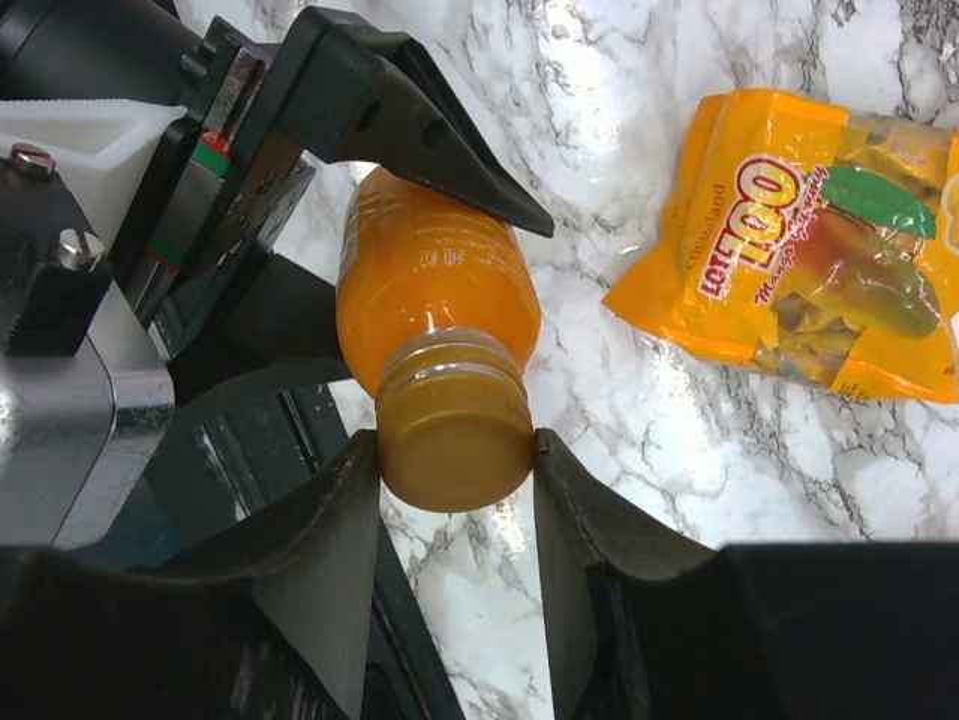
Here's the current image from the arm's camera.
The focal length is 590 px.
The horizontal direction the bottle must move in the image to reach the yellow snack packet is right.
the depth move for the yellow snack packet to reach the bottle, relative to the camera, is closer
